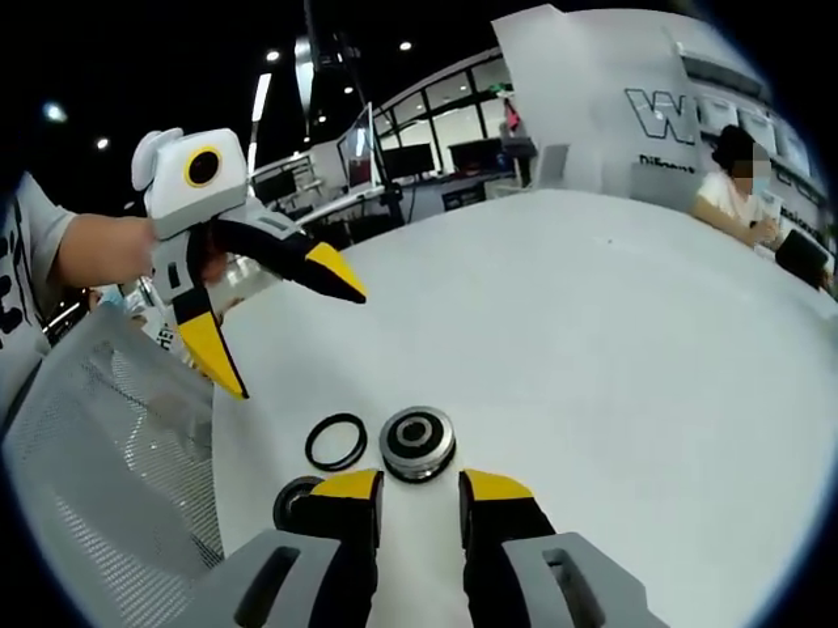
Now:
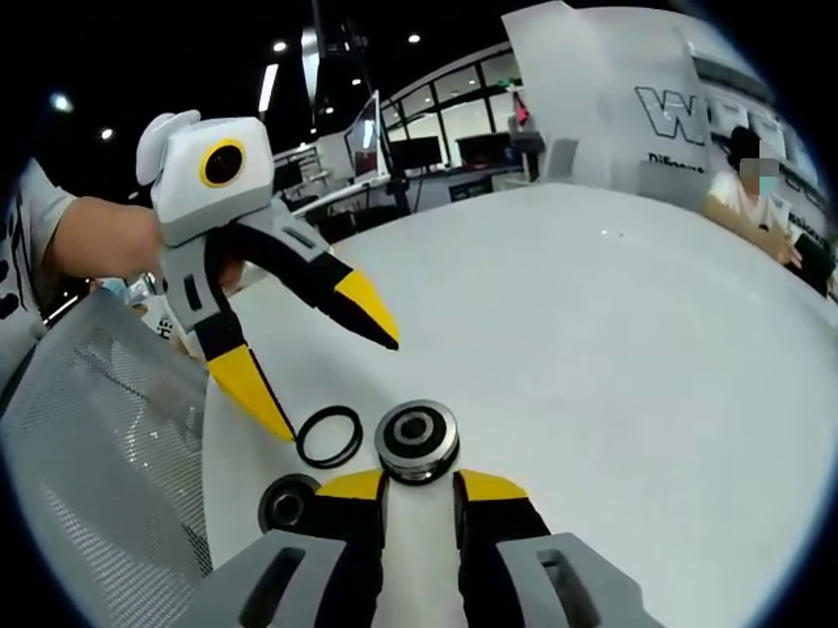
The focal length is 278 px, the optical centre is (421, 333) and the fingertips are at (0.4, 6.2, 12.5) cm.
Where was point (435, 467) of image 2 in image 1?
[434, 466]
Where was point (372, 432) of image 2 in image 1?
[376, 436]
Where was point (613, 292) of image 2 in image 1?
[602, 298]
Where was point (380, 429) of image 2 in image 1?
[383, 433]
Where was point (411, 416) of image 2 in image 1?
[412, 421]
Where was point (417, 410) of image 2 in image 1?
[417, 415]
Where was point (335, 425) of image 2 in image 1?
[342, 431]
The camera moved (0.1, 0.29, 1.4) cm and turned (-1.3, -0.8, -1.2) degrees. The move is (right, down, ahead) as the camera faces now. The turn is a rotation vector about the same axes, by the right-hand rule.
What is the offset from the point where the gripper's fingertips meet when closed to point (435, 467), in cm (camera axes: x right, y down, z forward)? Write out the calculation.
In image 1: (434, 466)
Lens distortion: small
Without the rotation = (434, 466) rotated by (1.3, 0.8, 1.2) degrees = (435, 459)
Parallax in y = 459 - 467 = -8 px, too small to triangulate
Estimated depth: about 11.7 cm
Right of the camera: about 0.7 cm
Down from the camera: about 6.1 cm
Offset = (right, down, depth) - fingertips = (0.7, 6.1, 11.7) - (0.4, 6.2, 12.5) = (0.3, -0.1, -0.8) cm
Is that point where the fingertips would close? yes
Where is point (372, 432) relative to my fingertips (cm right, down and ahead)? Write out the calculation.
In image 1: (376, 436)
Lens distortion: small
Without the rotation = (376, 436) rotated by (1.3, 0.8, 1.2) degrees = (378, 428)
Parallax in x = 378 - 372 = 6 px, too small to triangulate
Estimated depth: about 15.4 cm
Right of the camera: about -2.9 cm
Down from the camera: about 5.8 cm
Offset = (right, down, depth) - fingertips = (-2.9, 5.8, 15.4) - (0.4, 6.2, 12.5) = (-3.3, -0.4, 2.9) cm
Is that point where the fingertips would close? no
